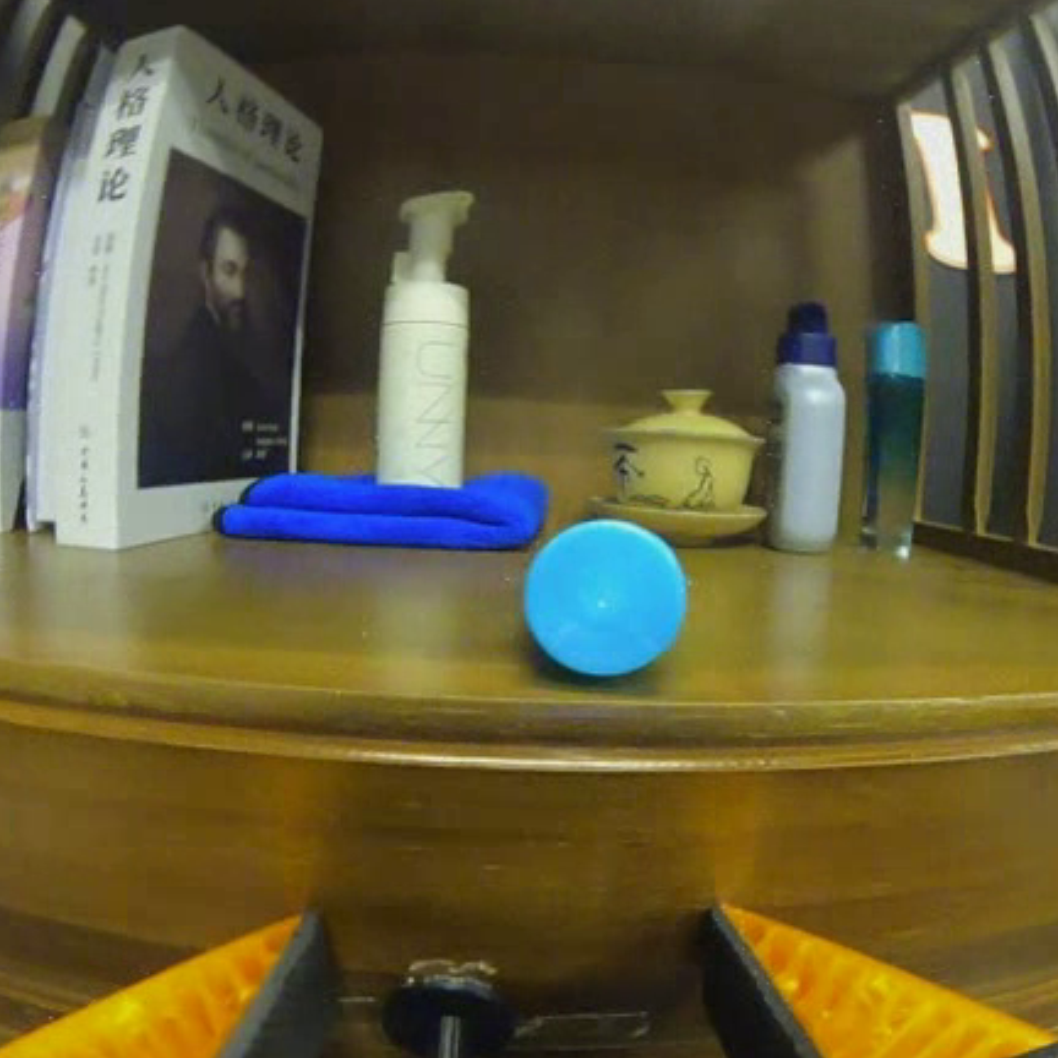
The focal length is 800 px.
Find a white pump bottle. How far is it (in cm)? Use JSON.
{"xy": [420, 410], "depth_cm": 38.2}
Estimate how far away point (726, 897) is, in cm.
14.0
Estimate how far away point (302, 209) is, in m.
0.407
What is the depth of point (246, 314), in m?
0.366
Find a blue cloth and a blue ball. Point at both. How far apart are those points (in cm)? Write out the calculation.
Blue cloth: at (300, 508), depth ~ 33.9 cm
Blue ball: at (606, 581), depth ~ 15.0 cm
Gap across the image ~ 11.2 cm
Depth gap = 33.9 - 15.0 = 18.9 cm
Total distance = sqrt(gap across the image**2 + depth gap**2) = sqrt(11.2**2 + 18.9**2) = 22.0 cm
